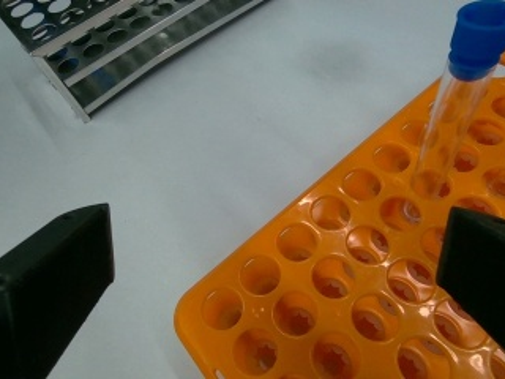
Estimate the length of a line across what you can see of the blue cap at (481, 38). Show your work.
True span: about 1.6 cm
Edges: (456, 26), (504, 50)
Apparent span = sqrt((504 - 456)^2 + (50 - 26)^2) = 54 px
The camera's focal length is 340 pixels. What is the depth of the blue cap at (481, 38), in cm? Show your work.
Depth = focal length * true span / apparent span = 340 * 1.6 / 54 = 10.1 cm
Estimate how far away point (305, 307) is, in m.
0.147
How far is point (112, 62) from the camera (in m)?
0.295
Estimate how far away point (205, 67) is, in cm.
31.1
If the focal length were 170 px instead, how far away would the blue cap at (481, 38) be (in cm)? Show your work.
Depth = focal length * true span / apparent span = 170 * 1.6 / 54 = 5.0 cm
